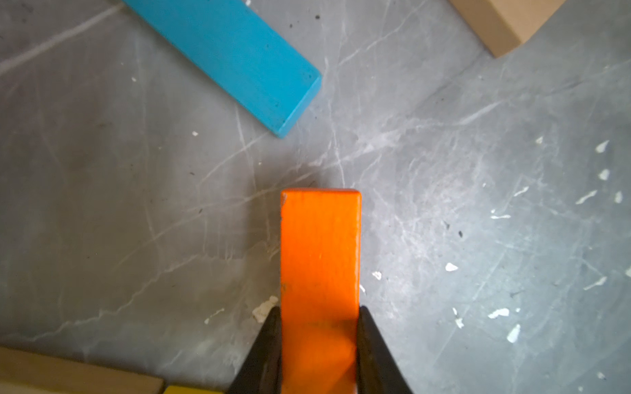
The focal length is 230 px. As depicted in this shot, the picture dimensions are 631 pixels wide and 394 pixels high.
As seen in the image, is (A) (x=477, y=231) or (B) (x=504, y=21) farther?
(A) (x=477, y=231)

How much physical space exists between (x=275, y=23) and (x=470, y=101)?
0.095 m

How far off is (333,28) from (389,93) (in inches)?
1.44

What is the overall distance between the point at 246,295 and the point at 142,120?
3.56 inches

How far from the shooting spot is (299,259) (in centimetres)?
7.6

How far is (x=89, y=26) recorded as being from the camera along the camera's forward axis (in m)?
0.097

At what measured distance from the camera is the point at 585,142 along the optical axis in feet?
0.361

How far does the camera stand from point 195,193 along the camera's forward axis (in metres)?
0.107

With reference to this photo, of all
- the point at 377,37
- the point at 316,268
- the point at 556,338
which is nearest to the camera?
the point at 316,268

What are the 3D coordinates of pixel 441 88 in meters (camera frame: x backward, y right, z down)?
(-0.104, 0.058, -0.047)

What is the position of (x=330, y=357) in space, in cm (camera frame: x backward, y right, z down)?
(-7.7, 0.5, 4.9)

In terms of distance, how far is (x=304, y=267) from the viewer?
76 mm

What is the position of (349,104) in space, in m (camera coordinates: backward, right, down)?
(-0.104, 0.015, -0.040)

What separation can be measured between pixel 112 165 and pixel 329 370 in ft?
0.401

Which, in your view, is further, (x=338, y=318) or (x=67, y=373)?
(x=67, y=373)

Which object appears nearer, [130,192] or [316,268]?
[316,268]

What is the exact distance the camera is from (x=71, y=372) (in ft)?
0.361

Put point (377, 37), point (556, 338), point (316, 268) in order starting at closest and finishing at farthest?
point (316, 268)
point (377, 37)
point (556, 338)

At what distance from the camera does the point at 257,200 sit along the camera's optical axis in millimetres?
108

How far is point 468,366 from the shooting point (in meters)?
0.122

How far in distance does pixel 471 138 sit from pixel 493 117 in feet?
0.045

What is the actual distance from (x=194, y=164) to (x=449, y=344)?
152 millimetres

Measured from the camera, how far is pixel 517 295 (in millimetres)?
118
